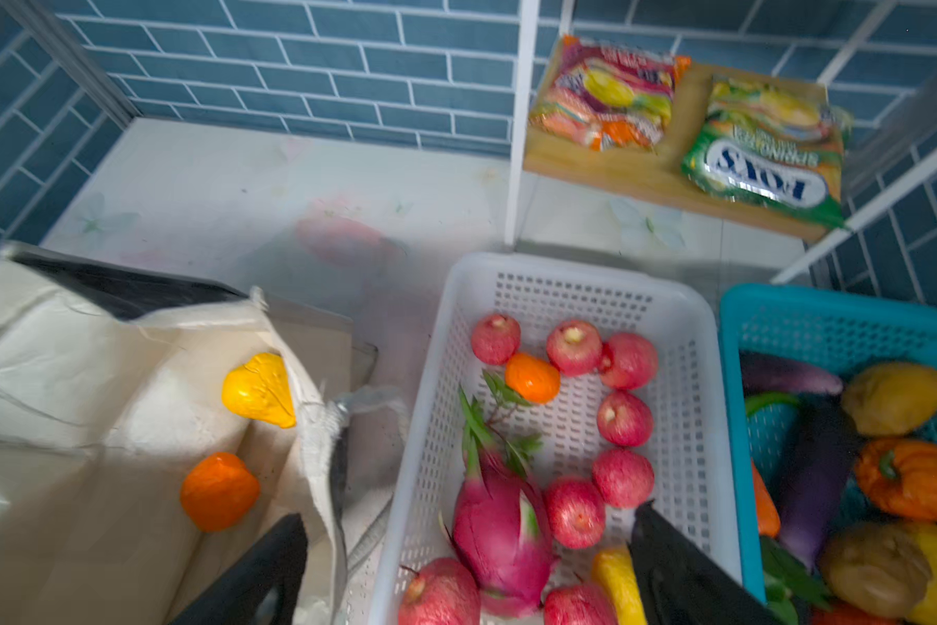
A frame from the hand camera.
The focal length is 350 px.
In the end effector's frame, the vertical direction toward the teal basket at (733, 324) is down.
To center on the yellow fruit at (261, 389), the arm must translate left.
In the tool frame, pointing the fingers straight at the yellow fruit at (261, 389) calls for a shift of 20.0 centimetres to the left and 12.7 centimetres down.
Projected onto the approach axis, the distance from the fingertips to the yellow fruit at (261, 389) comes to 23.0 centimetres.
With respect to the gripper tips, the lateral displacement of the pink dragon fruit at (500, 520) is 3.5 centimetres to the right.
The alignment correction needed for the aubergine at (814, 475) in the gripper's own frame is 33.8 centimetres to the right and 18.1 centimetres down.
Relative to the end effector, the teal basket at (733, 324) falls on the right.
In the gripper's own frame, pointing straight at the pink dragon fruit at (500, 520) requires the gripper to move down.
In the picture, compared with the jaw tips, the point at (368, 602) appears lower.
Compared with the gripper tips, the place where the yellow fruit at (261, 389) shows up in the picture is higher.
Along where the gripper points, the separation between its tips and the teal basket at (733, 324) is 24.0 centimetres.
